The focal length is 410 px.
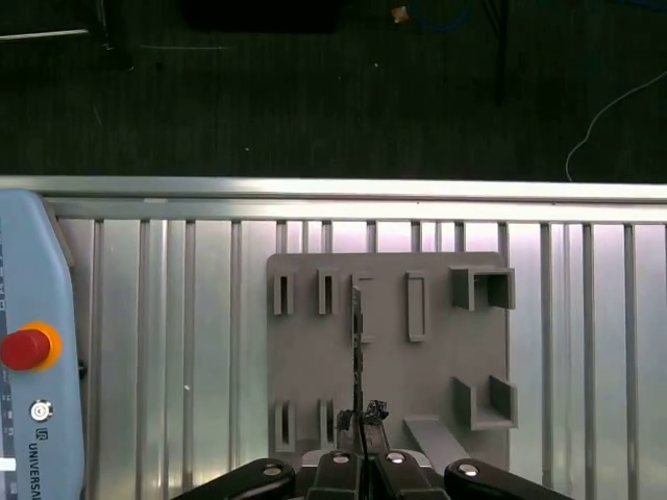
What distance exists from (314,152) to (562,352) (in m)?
0.917

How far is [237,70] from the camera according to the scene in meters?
1.165

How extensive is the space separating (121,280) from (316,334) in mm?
174

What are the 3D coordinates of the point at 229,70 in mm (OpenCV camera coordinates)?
(-290, -526, 1164)

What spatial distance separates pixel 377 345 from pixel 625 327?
0.757ft

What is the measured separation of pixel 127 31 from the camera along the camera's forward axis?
45.51 inches

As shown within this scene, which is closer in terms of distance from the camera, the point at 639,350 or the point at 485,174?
the point at 639,350

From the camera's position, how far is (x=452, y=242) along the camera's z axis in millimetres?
368

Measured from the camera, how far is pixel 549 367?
368 mm

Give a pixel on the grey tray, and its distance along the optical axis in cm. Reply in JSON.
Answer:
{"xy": [438, 375], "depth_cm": 35.7}

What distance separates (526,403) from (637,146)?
1225 millimetres

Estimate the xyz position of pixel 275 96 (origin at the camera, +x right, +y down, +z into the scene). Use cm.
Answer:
(-16.0, -45.1, 116.6)

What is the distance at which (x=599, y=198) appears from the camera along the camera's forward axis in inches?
14.78

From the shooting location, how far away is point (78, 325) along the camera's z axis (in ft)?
1.147

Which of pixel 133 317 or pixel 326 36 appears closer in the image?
pixel 133 317

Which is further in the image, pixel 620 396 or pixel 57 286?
pixel 620 396

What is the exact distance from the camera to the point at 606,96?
122.6 cm

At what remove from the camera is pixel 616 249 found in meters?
0.375
